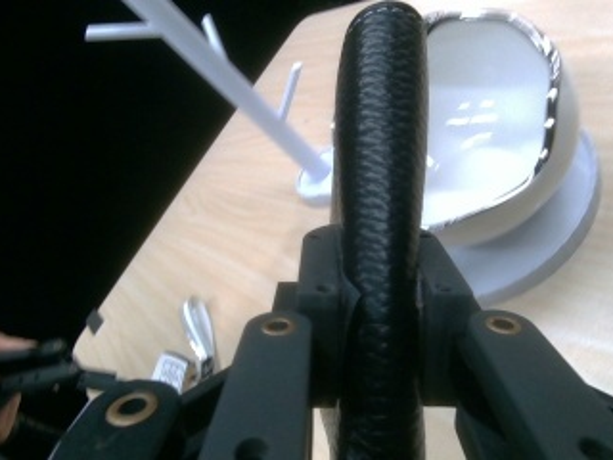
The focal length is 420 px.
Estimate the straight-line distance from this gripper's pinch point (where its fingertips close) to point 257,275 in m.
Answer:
0.293

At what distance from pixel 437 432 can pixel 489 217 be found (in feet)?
0.407

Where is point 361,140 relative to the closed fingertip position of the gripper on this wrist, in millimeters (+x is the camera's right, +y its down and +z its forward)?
(-2, -26, -21)

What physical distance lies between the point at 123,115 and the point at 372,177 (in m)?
0.705

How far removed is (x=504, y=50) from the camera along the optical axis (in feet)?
0.739

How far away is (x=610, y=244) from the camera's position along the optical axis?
0.223 meters

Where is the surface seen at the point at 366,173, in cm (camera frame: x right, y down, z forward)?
(1.3, -1.2, 8.9)

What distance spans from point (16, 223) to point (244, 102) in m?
0.502

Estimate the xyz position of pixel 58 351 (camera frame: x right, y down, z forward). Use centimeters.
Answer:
(-18.7, 9.2, 32.2)

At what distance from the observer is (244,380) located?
0.200 ft

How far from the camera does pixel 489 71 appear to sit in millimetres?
238

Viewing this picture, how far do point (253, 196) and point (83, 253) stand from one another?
0.393 meters

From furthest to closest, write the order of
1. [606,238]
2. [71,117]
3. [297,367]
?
[71,117], [606,238], [297,367]

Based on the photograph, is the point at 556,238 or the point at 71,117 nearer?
the point at 556,238

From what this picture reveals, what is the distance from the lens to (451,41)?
23.8 centimetres

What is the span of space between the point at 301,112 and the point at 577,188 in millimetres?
342

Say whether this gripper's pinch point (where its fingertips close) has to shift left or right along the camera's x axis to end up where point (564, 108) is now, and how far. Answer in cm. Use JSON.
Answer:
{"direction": "right", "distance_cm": 10.8}

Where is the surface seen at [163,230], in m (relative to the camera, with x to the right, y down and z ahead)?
(-0.190, 0.001, 0.566)

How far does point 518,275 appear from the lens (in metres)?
0.235

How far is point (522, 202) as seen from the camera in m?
0.199

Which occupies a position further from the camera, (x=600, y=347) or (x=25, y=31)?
(x=25, y=31)

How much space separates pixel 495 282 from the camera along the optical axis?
241 millimetres

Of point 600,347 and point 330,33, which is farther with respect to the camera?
point 330,33

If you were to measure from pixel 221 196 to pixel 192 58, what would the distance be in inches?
8.97

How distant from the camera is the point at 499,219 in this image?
0.205 metres

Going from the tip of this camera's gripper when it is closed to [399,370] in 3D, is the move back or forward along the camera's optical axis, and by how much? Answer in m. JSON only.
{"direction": "back", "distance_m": 0.031}

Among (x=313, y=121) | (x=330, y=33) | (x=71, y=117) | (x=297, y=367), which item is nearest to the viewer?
(x=297, y=367)
